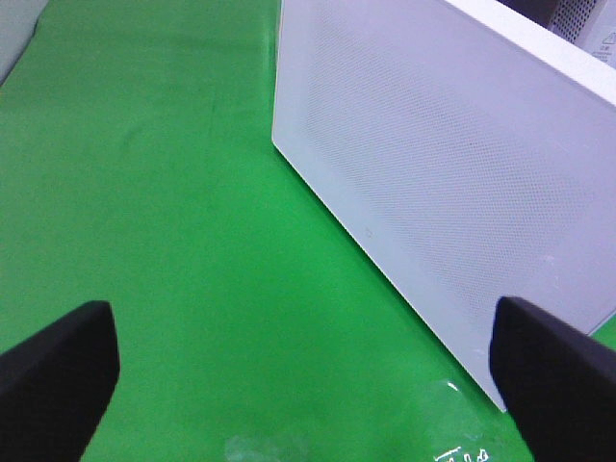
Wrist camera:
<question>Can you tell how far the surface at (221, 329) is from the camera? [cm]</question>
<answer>It's roughly 38.6 cm from the lens.</answer>
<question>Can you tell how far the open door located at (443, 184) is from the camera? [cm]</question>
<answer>It's roughly 31.5 cm from the lens.</answer>
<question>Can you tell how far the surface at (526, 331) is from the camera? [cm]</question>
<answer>It's roughly 10.4 cm from the lens.</answer>
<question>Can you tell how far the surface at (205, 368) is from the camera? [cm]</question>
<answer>It's roughly 36.4 cm from the lens.</answer>
